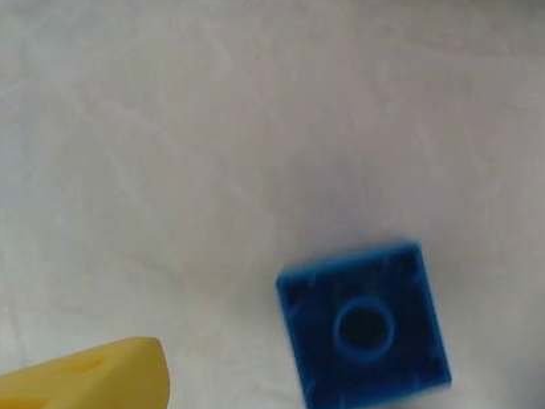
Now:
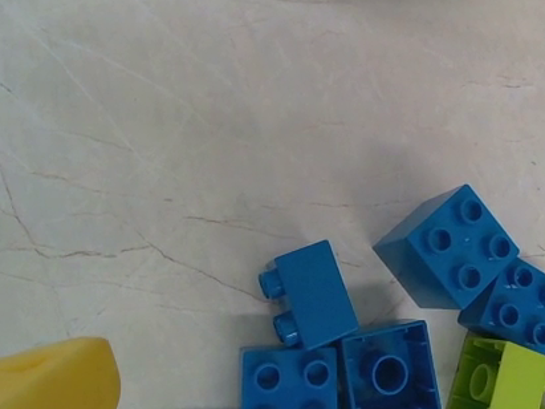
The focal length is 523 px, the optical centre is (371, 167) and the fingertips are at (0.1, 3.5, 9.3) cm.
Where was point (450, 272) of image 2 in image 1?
out of view
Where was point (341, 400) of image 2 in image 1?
out of view
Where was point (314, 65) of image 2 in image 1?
[474, 163]
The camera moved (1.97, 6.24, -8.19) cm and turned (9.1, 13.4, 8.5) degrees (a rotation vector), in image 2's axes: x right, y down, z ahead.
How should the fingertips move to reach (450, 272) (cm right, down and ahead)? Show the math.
Same point in image 1: out of view, so can't triangulate
Estimated depth ≈ 17.6 cm
Right of the camera = (x − centre x) × depth ÷ focal length = (450 − 371) × 17.6 ÷ 523 = 2.7 cm
Down from the camera = (y − centre y) × depth ÷ focal length = (272 − 167) × 17.6 ÷ 523 = 3.5 cm
Offset = (right, down, depth) − fingertips = (2.7, 3.5, 17.6) − (0.1, 3.5, 9.3) = (2.6, 0.0, 8.3) cm
Is that point where the fingertips would close? no
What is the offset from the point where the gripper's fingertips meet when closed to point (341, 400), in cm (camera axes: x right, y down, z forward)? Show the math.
Same point in image 1: out of view, so can't triangulate
Estimated depth ≈ 17.9 cm
Right of the camera = (x − centre x) × depth ÷ focal length = (341 − 371) × 17.9 ÷ 523 = -1.0 cm
Down from the camera = (y − centre y) × depth ÷ focal length = (400 − 167) × 17.9 ÷ 523 = 8.0 cm
Offset = (right, down, depth) − fingertips = (-1.0, 8.0, 17.9) − (0.1, 3.5, 9.3) = (-1.1, 4.5, 8.6) cm
Is that point where the fingertips would close? no
